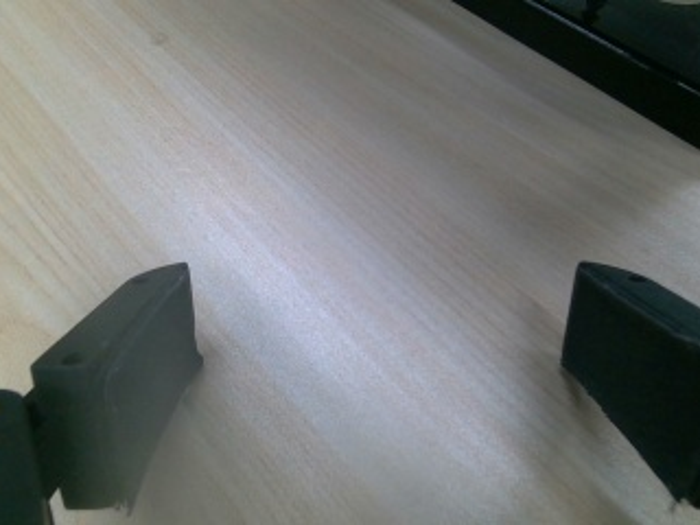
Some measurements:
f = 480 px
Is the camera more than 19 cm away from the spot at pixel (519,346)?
nope
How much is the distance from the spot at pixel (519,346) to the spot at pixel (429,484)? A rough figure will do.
The distance separating the spot at pixel (519,346) and the spot at pixel (429,484) is roughly 3 cm.
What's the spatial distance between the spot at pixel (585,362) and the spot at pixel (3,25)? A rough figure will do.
As the crow flies, the spot at pixel (585,362) to the spot at pixel (3,25) is 20 cm.
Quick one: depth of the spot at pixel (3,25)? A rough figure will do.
The spot at pixel (3,25) lies at roughly 16 cm from the camera.
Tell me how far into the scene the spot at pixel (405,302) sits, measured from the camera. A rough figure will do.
In camera coordinates, the spot at pixel (405,302) has a depth of 11 cm.
